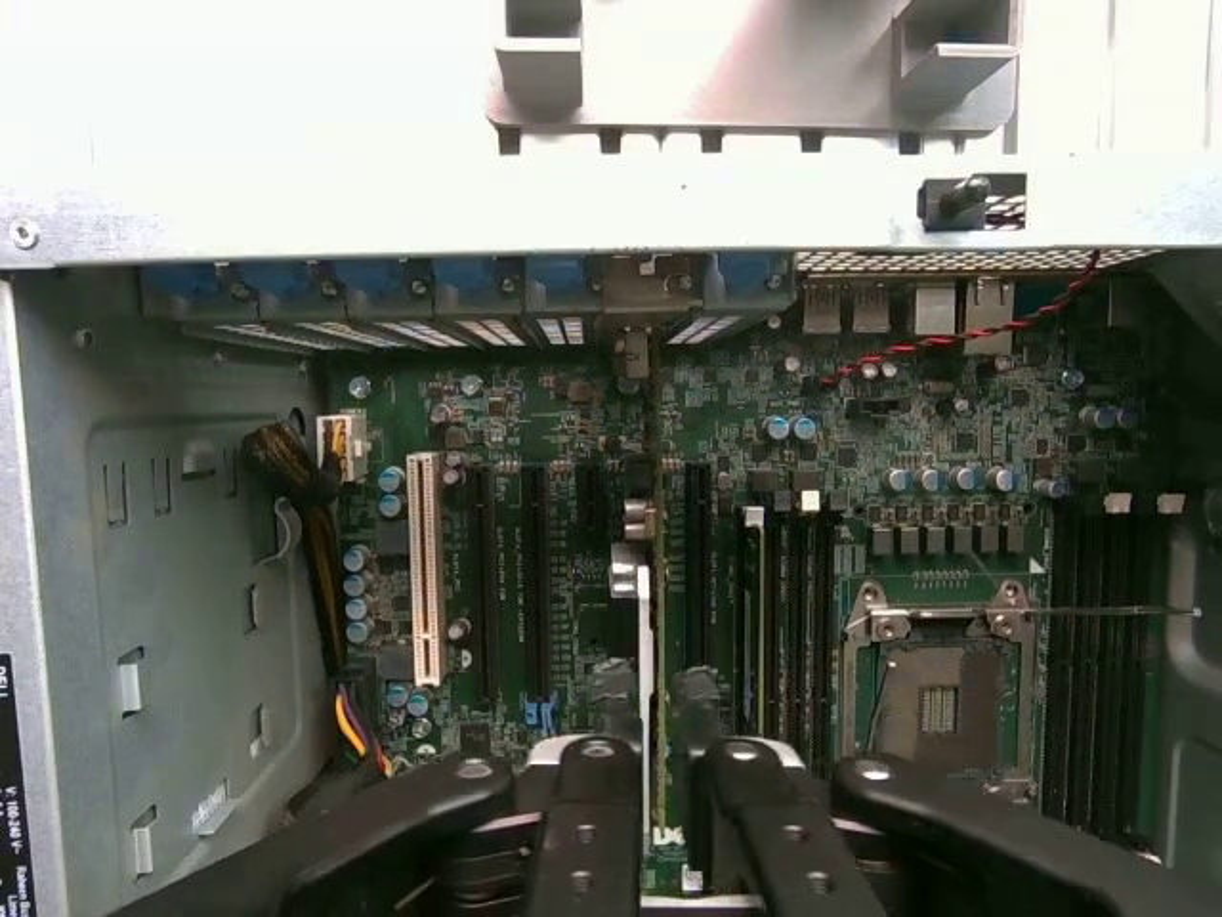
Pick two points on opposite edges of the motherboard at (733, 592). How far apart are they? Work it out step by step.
True size ≈ 31.3 cm
Edges: (347, 643), (1146, 538)
Size in pixels = sqrt((1146 - 347)^2 + (643 - 538)^2) = 806 px
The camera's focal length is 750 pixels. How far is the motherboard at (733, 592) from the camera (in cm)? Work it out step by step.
Depth = focal length * true size / size in pixels = 750 * 31.3 / 806 = 29.1 cm
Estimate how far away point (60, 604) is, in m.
0.146
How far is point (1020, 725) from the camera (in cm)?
29.6
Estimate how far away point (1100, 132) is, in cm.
29.7
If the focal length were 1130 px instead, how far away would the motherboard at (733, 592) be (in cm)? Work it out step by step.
Depth = focal length * true size / size in pixels = 1130 * 31.3 / 806 = 43.9 cm
